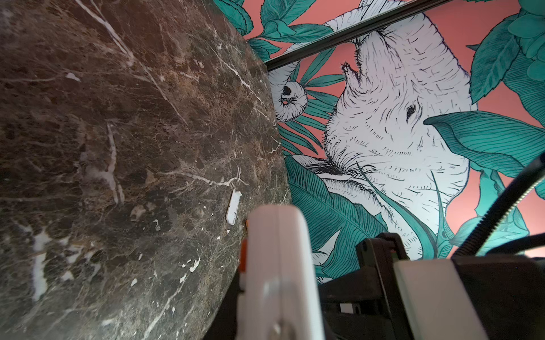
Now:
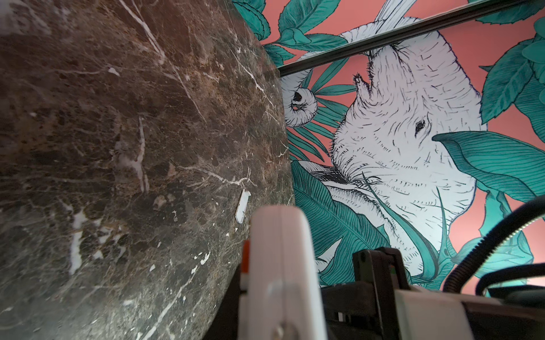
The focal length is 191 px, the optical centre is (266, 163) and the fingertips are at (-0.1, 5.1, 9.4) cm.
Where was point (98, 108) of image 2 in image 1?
[57, 118]
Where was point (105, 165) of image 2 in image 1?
[69, 179]
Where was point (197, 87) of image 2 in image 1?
[174, 88]
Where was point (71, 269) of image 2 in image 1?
[34, 295]
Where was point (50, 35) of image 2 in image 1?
out of view
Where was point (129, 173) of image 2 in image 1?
[99, 184]
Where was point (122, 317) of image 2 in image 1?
[101, 339]
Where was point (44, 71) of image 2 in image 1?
out of view
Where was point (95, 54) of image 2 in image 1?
[48, 59]
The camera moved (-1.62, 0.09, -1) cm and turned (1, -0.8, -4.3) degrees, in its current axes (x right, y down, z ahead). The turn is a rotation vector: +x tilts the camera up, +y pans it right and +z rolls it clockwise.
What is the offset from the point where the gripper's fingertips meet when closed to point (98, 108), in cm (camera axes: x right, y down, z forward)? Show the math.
Same point in image 1: (57, 118)
Lens distortion: small
Without the rotation = (57, 118) rotated by (-1, 0.8, 4.3) degrees = (67, 107)
Disparity in x = 67 - 98 = -31 px
Pixels from centre = 67 - 266 = -199 px
Depth = (focal length * move right - pixels from centre * move ahead) / disparity = (191 * (-1.62) - (-199) * (-1)) / (-31) = (-309.42 - 199) / (-31) = -508.42 / (-31) = 16.4 cm
Right of the camera: about -14.4 cm
Down from the camera: about -4.5 cm
Offset = (right, down, depth) - fingertips = (-14.4, -4.5, 16.4) - (-0.1, 5.1, 9.4) = (-14.3, -9.6, 7.0) cm
Would the fingertips close on that exact spot? no
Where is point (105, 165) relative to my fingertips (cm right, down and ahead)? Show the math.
Same point in image 1: (69, 179)
Lens distortion: small
Without the rotation = (69, 179) rotated by (-1, 0.8, 4.3) degrees = (73, 168)
Disparity in x = 73 - 105 = -32 px
Pixels from centre = 73 - 266 = -193 px
Depth = (focal length * move right - pixels from centre * move ahead) / disparity = (191 * (-1.62) - (-193) * (-1)) / (-32) = (-309.42 - 193) / (-32) = -502.42 / (-32) = 15.7 cm
Right of the camera = (x - centre x) * depth / focal length = (105 - 266) * 15.7 / 191 = -13.2 cm
Down from the camera = (y - centre y) * depth / focal length = (165 - 163) * 15.7 / 191 = 0.2 cm
Offset = (right, down, depth) - fingertips = (-13.2, 0.2, 15.7) - (-0.1, 5.1, 9.4) = (-13.1, -4.9, 6.3) cm
Would the fingertips close on that exact spot? no
